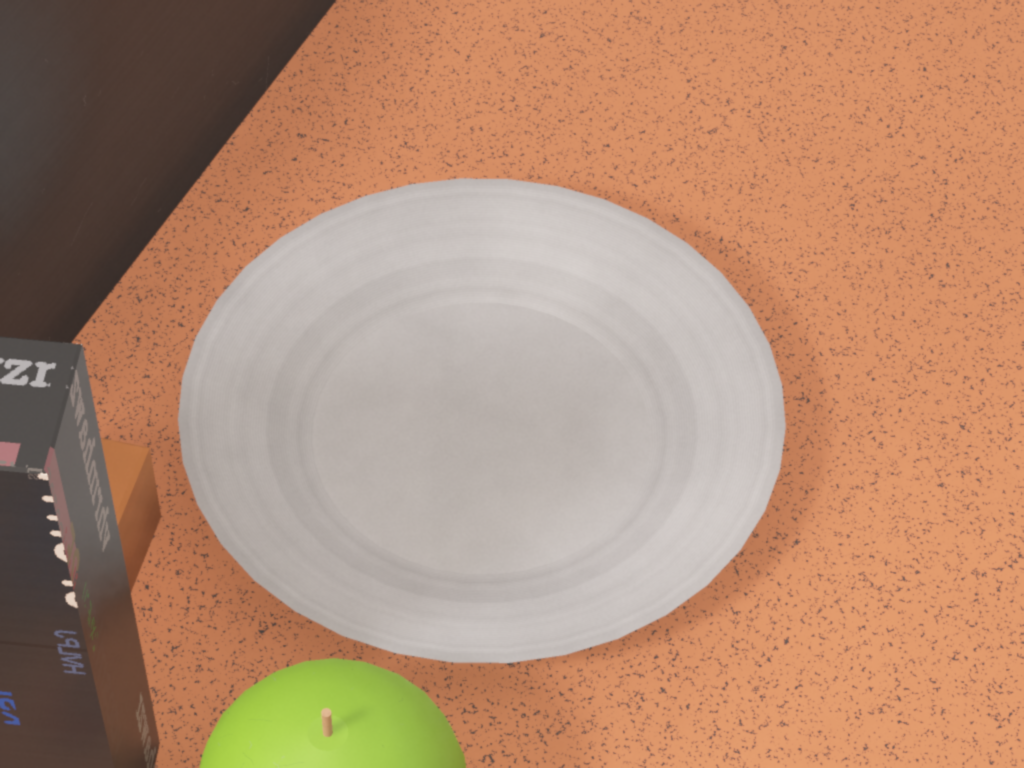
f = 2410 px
Based on this photo, what's the distance between the plate at [481, 420] and point [677, 36]? Answer: around 18.8 cm
Estimate how far from the lens the plate at [481, 420] is. Answer: around 74.7 cm
What's the distance to point [862, 631] from the camera position? Answer: around 70.7 cm
How far is point [677, 36] from me, looking through this camera? Answer: around 85.8 cm
Quick one: depth of point [366, 577]? Answer: around 70.3 cm
Find the distance between point [436, 409] and the camera. Answer: around 74.9 cm
90 cm — is point [349, 515] closer than that to the camera? Yes or no? Answer: yes
So how far away from us is point [218, 307] in this picture? Answer: around 75.2 cm
